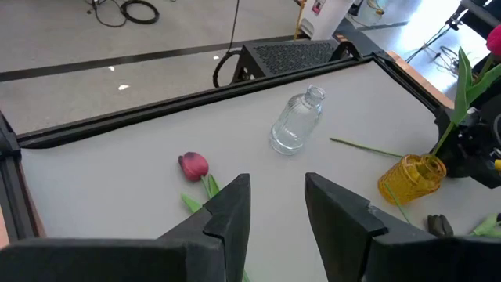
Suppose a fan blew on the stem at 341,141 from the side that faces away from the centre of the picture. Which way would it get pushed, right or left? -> Left
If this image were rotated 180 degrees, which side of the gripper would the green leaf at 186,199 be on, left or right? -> Right
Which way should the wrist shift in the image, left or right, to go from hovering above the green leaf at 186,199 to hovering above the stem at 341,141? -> Right
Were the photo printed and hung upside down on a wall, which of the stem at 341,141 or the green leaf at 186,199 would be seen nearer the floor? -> The stem
